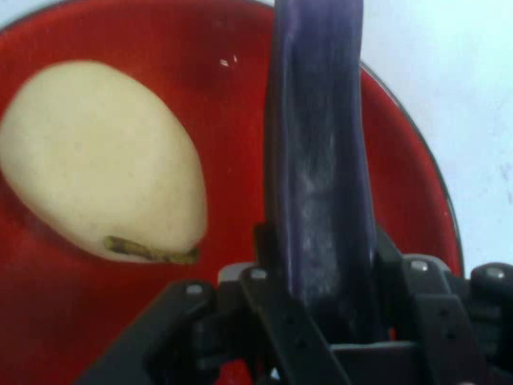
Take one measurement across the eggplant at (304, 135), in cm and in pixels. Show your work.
Actual size ≈ 2.9 cm
Edges: (265, 138), (363, 132)
Apparent size = √((363 − 265)² + (138 − 132)²) = 98 px
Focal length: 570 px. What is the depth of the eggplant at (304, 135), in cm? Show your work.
Distance = focal length × actual size / apparent size = 570 × 2.9 / 98 = 16.9 cm
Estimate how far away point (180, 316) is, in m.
0.12
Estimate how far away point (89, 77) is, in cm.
22.5
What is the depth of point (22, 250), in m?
0.26
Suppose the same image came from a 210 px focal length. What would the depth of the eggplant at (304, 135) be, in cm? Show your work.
Distance = focal length × actual size / apparent size = 210 × 2.9 / 98 = 6.2 cm
